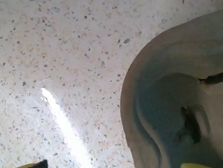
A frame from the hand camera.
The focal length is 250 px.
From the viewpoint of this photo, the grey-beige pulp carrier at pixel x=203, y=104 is 150 mm away.
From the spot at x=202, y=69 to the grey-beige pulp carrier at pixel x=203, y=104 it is 28 mm.
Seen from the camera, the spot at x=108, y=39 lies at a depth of 214 mm.
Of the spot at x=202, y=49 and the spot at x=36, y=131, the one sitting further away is the spot at x=36, y=131.
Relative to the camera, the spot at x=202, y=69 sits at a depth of 132 mm.
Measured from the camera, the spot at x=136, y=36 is 208 mm away.
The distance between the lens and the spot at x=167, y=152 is 118 mm.
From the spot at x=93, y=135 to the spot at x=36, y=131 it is 57 mm.
